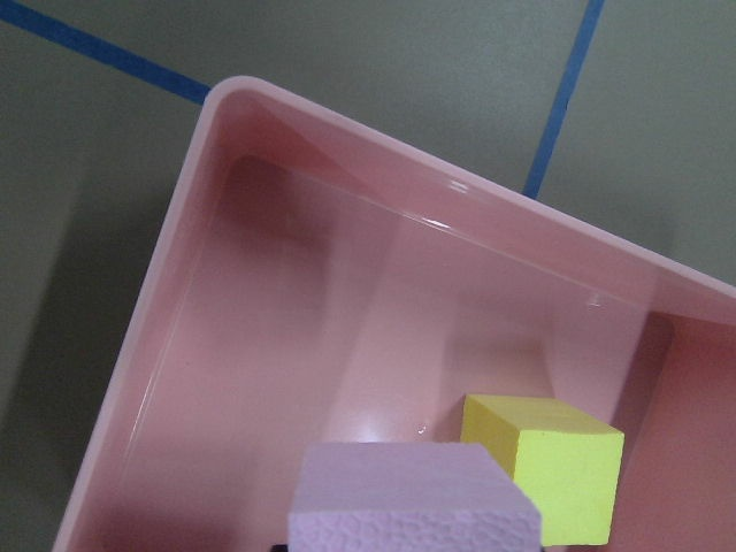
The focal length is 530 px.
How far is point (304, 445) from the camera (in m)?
0.30
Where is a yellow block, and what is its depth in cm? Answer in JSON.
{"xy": [558, 453], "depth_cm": 26.9}
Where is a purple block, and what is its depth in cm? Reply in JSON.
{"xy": [369, 497], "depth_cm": 12.2}
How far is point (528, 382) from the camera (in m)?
0.33
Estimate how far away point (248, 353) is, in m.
0.29
